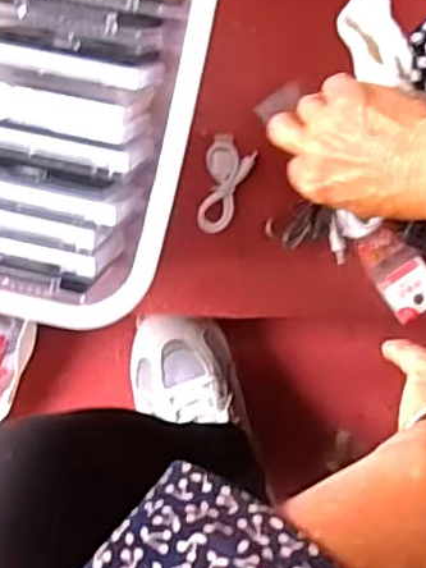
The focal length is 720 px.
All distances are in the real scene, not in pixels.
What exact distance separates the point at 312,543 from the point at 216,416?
37.5cm

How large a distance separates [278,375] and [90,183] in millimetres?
341

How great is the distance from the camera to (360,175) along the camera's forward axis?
401 mm

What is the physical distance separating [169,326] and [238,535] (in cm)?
39.4

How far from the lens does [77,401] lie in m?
0.70

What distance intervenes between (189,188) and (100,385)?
0.28 m

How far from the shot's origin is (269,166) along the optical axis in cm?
50.6

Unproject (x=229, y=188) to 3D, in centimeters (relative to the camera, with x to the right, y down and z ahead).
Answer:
(1.1, -6.8, 50.6)

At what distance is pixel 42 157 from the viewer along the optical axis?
1.442ft

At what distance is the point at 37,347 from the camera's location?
68.3cm

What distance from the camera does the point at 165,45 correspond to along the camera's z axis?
1.668 feet

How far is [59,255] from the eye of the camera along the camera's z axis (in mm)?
443

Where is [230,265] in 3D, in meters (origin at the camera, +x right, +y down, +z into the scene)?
(0.013, -0.014, 0.526)

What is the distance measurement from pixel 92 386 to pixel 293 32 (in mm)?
381

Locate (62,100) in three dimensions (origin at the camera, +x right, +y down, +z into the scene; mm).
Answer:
(-95, -116, 440)

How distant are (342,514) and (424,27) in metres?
0.36

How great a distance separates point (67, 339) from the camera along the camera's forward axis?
0.69m

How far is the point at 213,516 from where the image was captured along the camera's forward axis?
27.2cm
